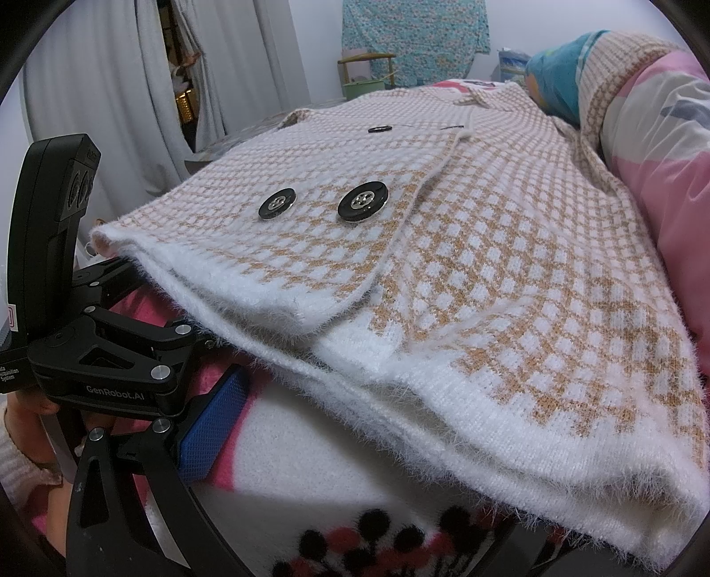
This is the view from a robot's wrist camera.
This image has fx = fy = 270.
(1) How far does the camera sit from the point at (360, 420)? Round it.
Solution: The point at (360, 420) lies at roughly 7 centimetres from the camera.
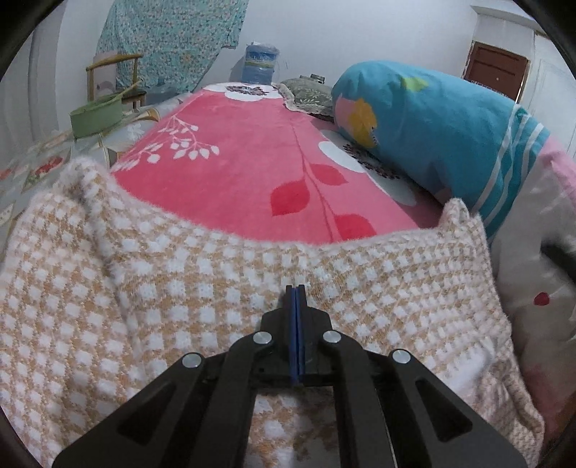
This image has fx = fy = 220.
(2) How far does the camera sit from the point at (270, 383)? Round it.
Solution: The point at (270, 383) lies at roughly 6 centimetres from the camera.
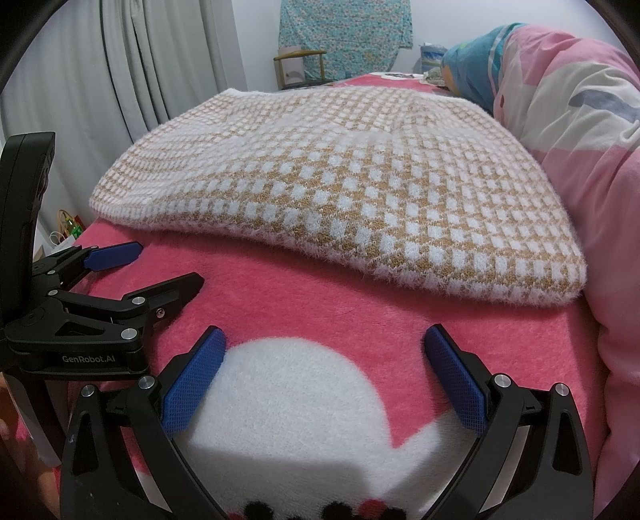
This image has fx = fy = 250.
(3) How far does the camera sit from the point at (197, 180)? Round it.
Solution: The point at (197, 180) lies at roughly 14 centimetres from the camera.
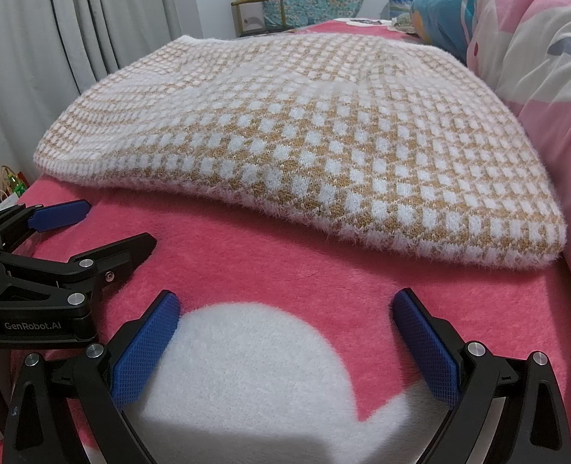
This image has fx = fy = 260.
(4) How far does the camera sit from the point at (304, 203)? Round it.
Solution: The point at (304, 203) lies at roughly 11 centimetres from the camera.
